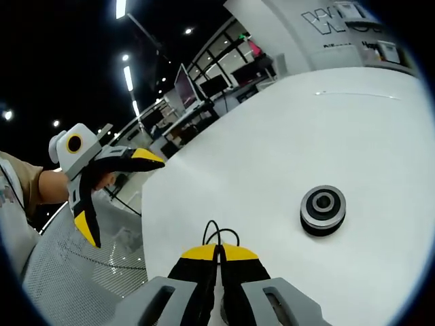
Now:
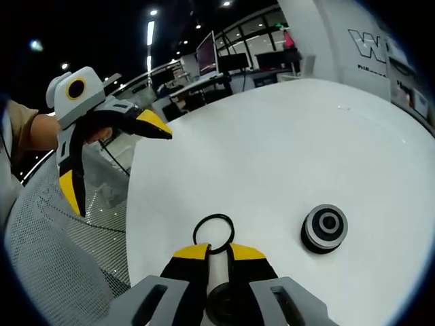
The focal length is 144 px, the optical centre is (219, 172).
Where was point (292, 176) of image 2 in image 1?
[283, 174]
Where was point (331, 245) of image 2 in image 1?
[331, 223]
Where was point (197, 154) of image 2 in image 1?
[197, 181]
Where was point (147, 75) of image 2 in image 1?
[138, 120]
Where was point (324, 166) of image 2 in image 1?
[311, 154]
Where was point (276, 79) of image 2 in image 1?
[257, 90]
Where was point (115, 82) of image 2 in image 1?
[109, 132]
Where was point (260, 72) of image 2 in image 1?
[240, 88]
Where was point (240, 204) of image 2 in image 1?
[240, 212]
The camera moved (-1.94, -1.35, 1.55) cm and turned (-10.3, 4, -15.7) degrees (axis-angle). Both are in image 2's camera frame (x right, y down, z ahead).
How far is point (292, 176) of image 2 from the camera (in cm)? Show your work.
In image 1: (283, 174)
Lens distortion: too large to triangulate
Depth by eye ≈ 16.0 cm
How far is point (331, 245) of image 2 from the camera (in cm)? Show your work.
In image 1: (331, 223)
Lens distortion: too large to triangulate
Depth by eye ≈ 7.4 cm
